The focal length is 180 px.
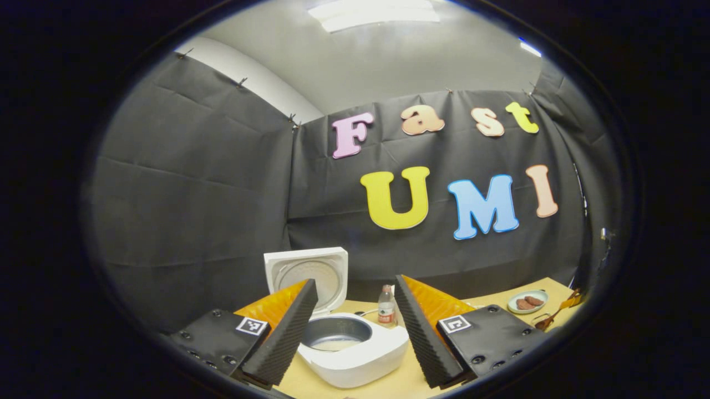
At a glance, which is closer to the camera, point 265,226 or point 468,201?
point 468,201

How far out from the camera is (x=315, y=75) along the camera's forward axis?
6.311 ft

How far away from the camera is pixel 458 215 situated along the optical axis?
2.394 feet

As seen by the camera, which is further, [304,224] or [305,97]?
[305,97]

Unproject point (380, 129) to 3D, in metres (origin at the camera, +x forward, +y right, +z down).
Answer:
(0.993, 0.150, -0.497)

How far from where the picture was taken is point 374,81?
200.2 centimetres

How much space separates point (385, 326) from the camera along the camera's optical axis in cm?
53.2

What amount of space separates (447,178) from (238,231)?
108.8 centimetres

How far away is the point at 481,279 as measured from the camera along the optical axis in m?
0.628

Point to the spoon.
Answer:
(549, 320)

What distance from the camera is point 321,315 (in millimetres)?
471

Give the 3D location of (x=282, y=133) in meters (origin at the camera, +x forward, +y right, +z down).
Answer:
(1.205, -0.575, -0.601)

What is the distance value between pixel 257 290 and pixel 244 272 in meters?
0.140

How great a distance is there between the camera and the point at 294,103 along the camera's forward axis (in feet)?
7.260

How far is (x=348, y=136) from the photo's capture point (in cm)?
108.1

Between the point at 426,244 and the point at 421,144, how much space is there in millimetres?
586

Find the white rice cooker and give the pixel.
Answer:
(355, 354)

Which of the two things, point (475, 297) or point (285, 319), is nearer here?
point (285, 319)

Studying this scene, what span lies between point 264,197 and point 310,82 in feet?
7.674
